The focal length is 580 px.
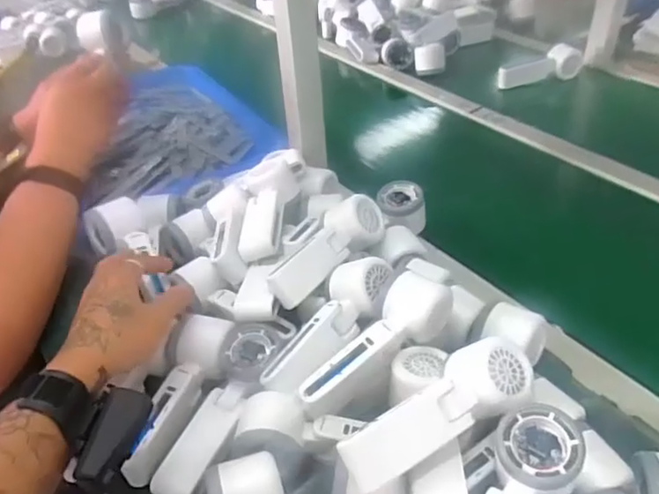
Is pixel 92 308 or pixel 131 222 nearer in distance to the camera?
pixel 92 308

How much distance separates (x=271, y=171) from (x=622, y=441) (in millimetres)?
456

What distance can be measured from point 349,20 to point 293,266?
879mm

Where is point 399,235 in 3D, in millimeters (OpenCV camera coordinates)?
(77, -12, 636)

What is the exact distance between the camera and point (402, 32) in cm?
116.2

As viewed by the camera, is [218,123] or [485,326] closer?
[485,326]

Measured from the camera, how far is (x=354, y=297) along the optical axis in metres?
0.551

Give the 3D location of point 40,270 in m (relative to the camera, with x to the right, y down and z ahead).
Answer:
(-0.309, 0.025, 0.621)

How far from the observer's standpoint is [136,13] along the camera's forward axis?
150.7cm

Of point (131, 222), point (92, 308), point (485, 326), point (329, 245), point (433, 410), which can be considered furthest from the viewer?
point (131, 222)

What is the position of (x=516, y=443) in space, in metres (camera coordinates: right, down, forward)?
(0.129, 0.135, 0.399)

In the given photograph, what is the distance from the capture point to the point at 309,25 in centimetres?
72.1

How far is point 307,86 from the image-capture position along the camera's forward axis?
762 mm

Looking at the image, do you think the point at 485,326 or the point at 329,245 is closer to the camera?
the point at 485,326

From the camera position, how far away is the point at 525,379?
44.4 centimetres

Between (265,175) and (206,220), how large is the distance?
0.088 m

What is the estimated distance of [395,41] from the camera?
45.15 inches

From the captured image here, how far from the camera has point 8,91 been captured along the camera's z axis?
1.096 metres

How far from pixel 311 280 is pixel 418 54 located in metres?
0.706

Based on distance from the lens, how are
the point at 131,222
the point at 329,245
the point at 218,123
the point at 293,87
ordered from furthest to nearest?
the point at 218,123 → the point at 293,87 → the point at 131,222 → the point at 329,245

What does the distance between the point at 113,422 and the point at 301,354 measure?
0.165 metres

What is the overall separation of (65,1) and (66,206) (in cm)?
111.4

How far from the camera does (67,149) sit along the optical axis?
0.697 metres
